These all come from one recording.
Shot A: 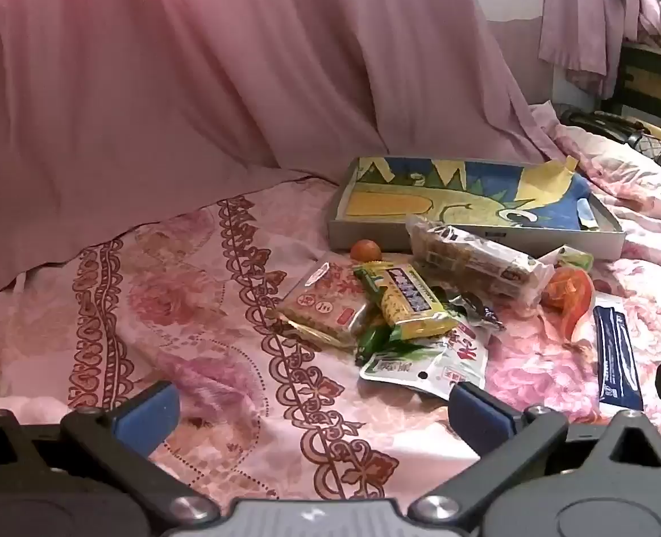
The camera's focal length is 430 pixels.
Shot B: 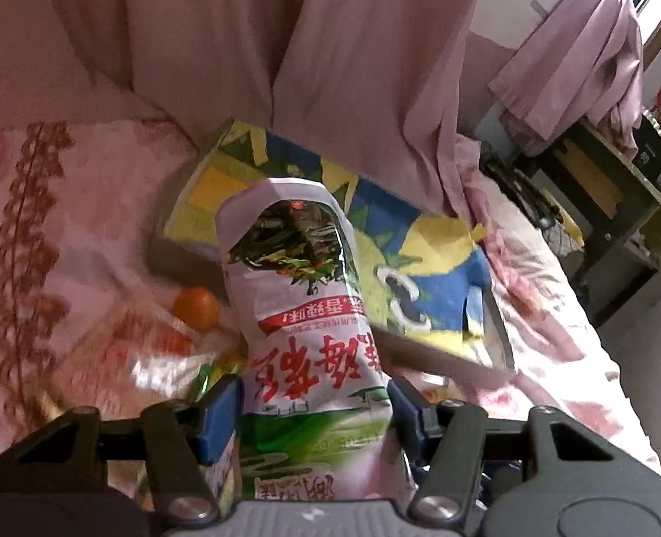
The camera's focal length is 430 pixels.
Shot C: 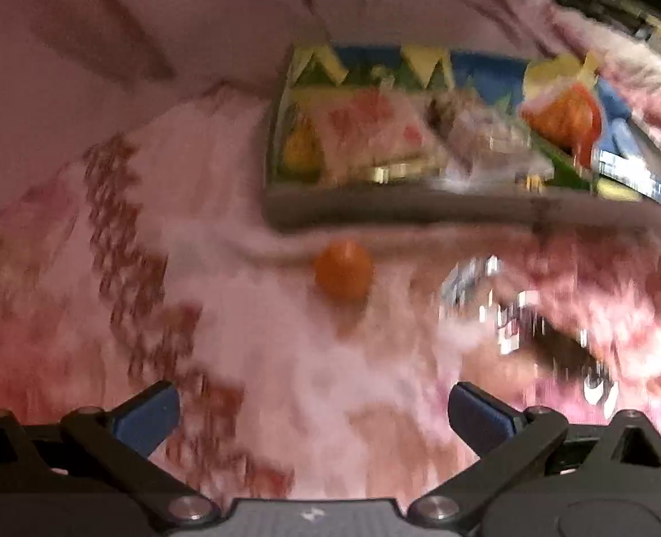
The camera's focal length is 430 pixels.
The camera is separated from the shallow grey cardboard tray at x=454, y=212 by twenty-six centimetres.
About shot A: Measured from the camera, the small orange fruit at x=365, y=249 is forty-two centimetres away.
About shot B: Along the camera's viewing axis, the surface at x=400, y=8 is fifty-two centimetres out.
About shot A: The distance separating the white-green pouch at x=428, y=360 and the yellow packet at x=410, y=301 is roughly six centimetres.
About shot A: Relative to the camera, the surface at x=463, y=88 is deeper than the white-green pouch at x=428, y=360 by forty-one centimetres.
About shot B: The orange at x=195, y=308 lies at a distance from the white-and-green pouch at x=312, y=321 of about fifteen centimetres.
